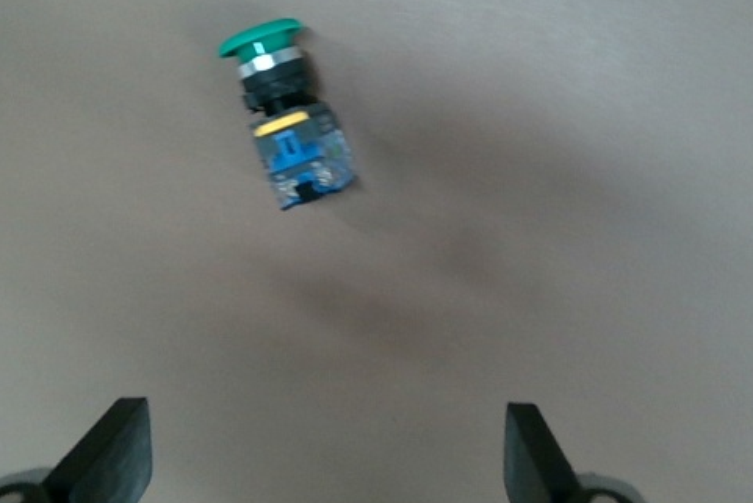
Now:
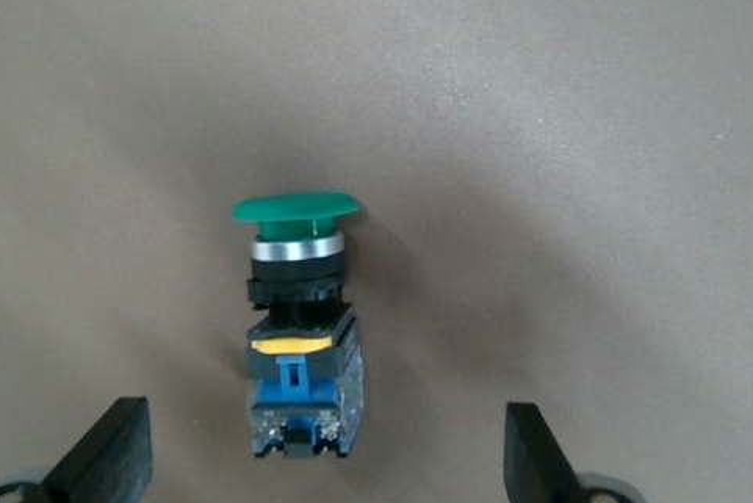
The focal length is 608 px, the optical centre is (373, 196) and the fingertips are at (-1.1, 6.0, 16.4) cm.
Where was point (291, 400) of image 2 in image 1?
[293, 164]
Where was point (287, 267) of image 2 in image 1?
[262, 75]
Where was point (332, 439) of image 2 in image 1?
[330, 185]
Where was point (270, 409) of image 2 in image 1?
[281, 174]
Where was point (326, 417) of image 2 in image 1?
[320, 169]
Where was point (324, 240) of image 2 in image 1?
[283, 50]
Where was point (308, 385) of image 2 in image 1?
[301, 150]
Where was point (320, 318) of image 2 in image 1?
[295, 104]
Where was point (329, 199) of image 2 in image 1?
[279, 22]
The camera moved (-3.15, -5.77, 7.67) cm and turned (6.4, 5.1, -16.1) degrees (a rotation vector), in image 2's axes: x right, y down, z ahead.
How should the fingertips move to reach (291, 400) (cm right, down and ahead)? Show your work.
Match in image 1: (293, 164)
Lens distortion: small
Without the rotation = (293, 164) rotated by (-6.4, -5.1, 16.1) degrees = (241, 202)
Parallax in y = 202 - 400 = -198 px
Pixels from centre = 202 - 196 = 6 px
Depth = (focal length * move down - pixels from centre * move ahead) / parallax = (608 * (-5.77) - 6 * 7.67) / (-198) = (-3508.16 - 46.02) / (-198) = -3554.18 / (-198) = 18.0 cm
Right of the camera = (x - centre x) * depth / focal length = (291 - 373) * 18.0 / 608 = -2.4 cm
Down from the camera = (y - centre y) * depth / focal length = (400 - 196) * 18.0 / 608 = 6.0 cm
From the fingertips = (right, down, depth) - fingertips = (-2.4, 6.0, 18.0) - (-1.1, 6.0, 16.4) = (-1.3, 0.0, 1.6) cm
Would closing now pinch that exact spot? no
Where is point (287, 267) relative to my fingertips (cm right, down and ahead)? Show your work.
Match in image 1: (262, 75)
Lens distortion: small
Without the rotation = (262, 75) rotated by (-6.4, -5.1, 16.1) degrees = (237, 109)
Parallax in y = 109 - 267 = -158 px
Pixels from centre = 109 - 196 = -87 px
Depth = (focal length * move down - pixels from centre * move ahead) / parallax = (608 * (-5.77) - (-87) * 7.67) / (-158) = (-3508.16 - (-667.29)) / (-158) = -2840.87 / (-158) = 18.0 cm
Right of the camera = (x - centre x) * depth / focal length = (287 - 373) * 18.0 / 608 = -2.5 cm
Down from the camera = (y - centre y) * depth / focal length = (267 - 196) * 18.0 / 608 = 2.1 cm
From the fingertips = (right, down, depth) - fingertips = (-2.5, 2.1, 18.0) - (-1.1, 6.0, 16.4) = (-1.4, -3.9, 1.6) cm
Would closing now pinch that exact spot? no
